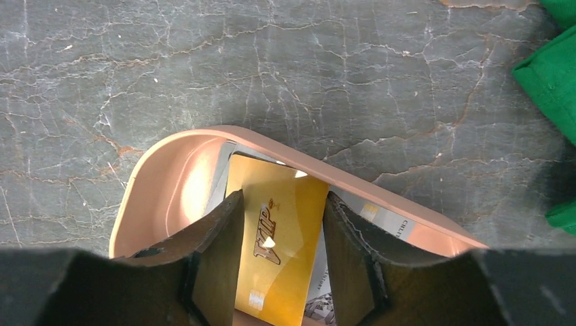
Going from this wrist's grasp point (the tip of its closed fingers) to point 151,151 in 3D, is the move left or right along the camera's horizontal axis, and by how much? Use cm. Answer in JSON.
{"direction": "left", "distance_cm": 5.5}

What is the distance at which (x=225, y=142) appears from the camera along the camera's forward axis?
160 millimetres

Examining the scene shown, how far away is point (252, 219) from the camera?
14.9 centimetres

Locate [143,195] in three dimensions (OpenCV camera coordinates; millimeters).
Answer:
(-68, 15, 139)

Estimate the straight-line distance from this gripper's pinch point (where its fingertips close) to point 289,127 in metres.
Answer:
0.040

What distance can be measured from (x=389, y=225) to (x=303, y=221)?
2.09 inches

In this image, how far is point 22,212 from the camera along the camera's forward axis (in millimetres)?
181

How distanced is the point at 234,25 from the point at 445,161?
5.41 inches

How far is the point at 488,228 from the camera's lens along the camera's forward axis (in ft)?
0.563

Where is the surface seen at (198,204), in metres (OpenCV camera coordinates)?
(-0.051, 0.023, 0.170)

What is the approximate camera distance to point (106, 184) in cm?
17.5

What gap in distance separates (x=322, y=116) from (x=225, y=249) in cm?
9.4

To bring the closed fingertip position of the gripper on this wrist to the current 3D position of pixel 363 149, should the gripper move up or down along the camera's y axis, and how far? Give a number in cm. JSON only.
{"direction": "up", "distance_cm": 2.5}

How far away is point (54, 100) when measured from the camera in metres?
0.166

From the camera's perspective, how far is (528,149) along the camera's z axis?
0.161 m

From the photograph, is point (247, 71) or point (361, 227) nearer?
point (361, 227)

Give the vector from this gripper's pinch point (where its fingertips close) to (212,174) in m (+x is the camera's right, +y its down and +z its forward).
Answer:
(-0.040, -0.011, 0.016)

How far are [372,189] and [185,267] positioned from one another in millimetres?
110

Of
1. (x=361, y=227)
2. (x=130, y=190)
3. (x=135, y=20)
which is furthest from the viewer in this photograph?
(x=135, y=20)

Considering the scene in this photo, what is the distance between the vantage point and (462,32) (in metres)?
0.151

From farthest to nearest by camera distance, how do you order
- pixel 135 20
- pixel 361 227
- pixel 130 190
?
1. pixel 135 20
2. pixel 130 190
3. pixel 361 227

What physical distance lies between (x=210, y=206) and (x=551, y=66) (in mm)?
184

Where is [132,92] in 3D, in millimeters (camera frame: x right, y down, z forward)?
(-86, -40, 163)

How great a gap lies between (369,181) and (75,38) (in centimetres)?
18.1

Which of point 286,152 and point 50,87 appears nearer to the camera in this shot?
point 286,152

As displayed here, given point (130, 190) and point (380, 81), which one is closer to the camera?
point (130, 190)

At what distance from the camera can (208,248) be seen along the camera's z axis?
78 mm
